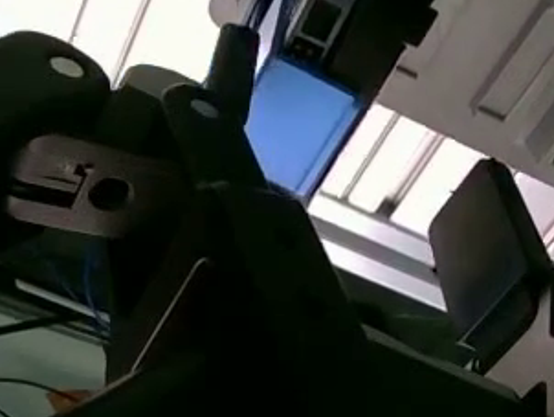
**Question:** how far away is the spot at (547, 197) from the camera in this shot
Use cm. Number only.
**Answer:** 33.9

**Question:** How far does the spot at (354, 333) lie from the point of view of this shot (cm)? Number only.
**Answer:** 7.8

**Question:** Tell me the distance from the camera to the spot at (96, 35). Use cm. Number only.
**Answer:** 30.7

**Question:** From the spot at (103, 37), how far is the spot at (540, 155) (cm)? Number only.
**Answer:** 19.0

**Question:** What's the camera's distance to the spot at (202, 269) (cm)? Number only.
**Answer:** 8.8

